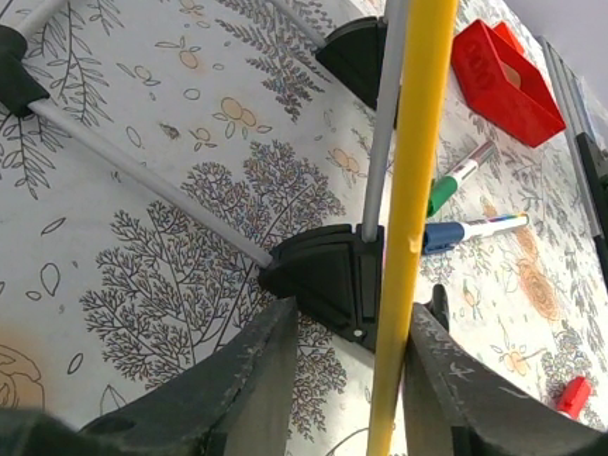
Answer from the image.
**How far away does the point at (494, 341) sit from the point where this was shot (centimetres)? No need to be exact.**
That's 29 centimetres.

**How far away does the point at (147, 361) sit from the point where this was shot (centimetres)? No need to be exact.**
That's 16 centimetres.

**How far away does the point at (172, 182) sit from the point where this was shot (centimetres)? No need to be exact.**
That's 20 centimetres.

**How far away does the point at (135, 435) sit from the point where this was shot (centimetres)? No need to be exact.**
That's 7 centimetres.

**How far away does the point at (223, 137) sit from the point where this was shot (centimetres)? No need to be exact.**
That's 23 centimetres.

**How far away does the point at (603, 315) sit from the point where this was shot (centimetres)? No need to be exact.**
That's 41 centimetres.

